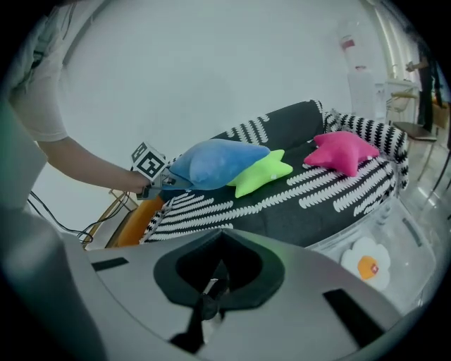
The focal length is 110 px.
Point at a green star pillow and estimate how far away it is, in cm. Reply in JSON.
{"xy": [261, 173], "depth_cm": 46.4}
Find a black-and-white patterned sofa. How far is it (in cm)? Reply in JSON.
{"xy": [282, 204], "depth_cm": 40.0}
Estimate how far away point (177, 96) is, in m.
0.628
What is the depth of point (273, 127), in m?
0.665
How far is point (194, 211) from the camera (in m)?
0.605
